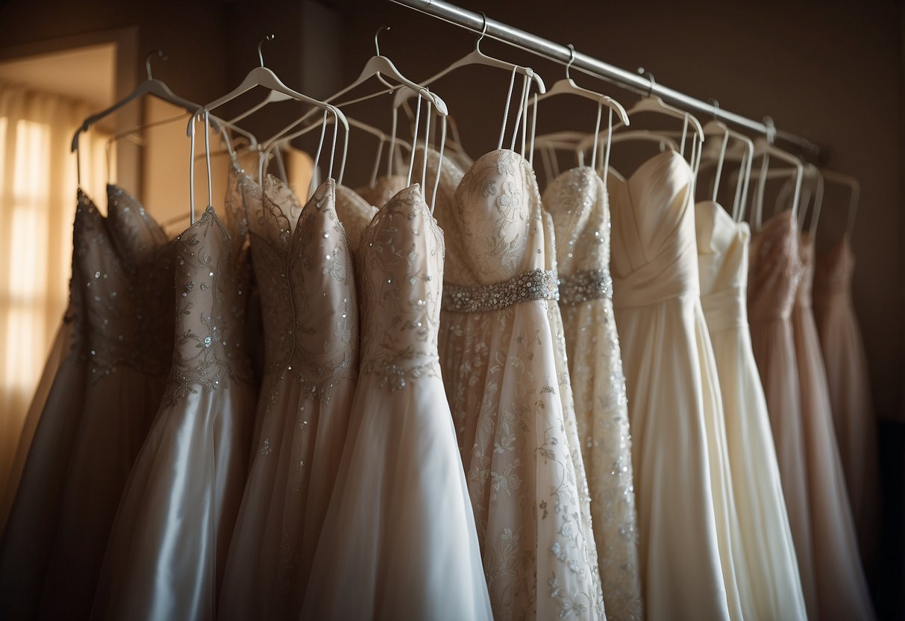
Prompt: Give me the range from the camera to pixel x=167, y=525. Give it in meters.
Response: About 1.60 m

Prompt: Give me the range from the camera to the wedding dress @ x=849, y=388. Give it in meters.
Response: About 2.40 m

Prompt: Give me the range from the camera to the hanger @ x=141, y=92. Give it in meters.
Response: About 1.88 m

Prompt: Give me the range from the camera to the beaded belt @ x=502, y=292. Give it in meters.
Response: About 1.75 m

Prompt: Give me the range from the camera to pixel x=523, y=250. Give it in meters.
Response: About 1.72 m

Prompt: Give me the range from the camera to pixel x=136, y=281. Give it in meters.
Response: About 1.95 m

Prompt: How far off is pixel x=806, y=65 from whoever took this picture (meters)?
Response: About 2.53 m

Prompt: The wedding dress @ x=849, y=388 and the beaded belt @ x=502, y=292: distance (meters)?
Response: About 1.23 m

